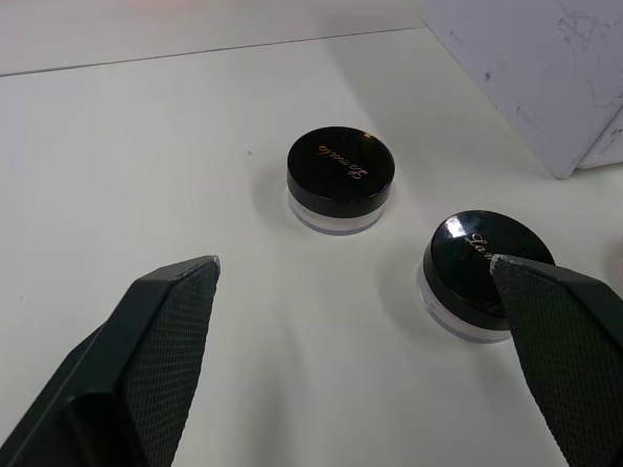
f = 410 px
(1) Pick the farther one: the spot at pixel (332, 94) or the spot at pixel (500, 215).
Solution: spot at pixel (332, 94)
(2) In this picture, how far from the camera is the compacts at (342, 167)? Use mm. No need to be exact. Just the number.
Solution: 196
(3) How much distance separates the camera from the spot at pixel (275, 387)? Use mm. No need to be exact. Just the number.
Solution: 158
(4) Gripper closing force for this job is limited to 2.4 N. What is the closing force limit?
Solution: 2.4 N
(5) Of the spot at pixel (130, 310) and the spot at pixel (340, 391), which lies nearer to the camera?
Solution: spot at pixel (130, 310)
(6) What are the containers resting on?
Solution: A white surface
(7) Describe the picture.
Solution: Two small round containers with black tops and clear bases sit on a white surface, with dark textured gripper fingers at the lower left and right edges.
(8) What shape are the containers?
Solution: They are short, round cylinders.
